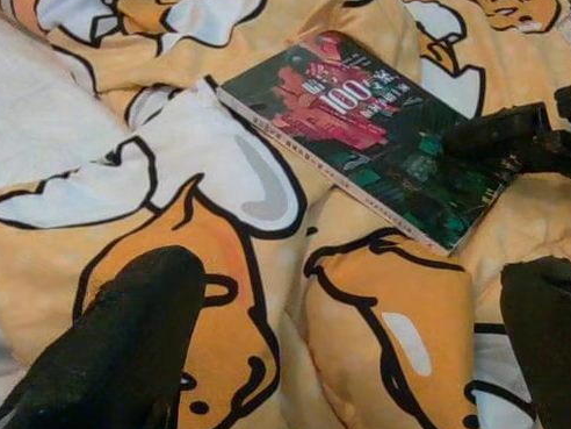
How far off is the spot at column 570, row 371 from whoever took this picture, in inches?
That's 2.9 inches.
the depth at the spot at column 164, row 360, in inches?
I'd say 3.1 inches.
Say which is nearer to the lens: the spot at column 540, row 118 or the spot at column 190, row 5.
The spot at column 540, row 118, by the look of it.
